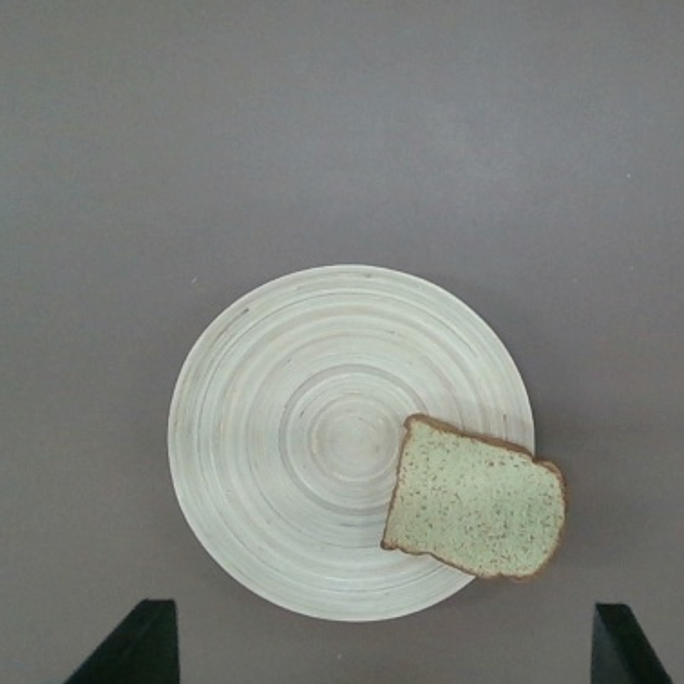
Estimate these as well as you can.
How much further along its pointing direction must the tool tip go to reach the level of the plate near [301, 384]? (in millimeters)
424 millimeters.
How much further along its pointing direction must the tool tip go to reach the level of the bread near [476, 505]? (in millimeters)
389 millimeters.
Which way is the plate, left or right of the gripper jaws?
Left.
Which way, and how far, should the hand shift sideways to be centered on the bread near [476, 505]? (in millimeters)
45 millimeters to the right.
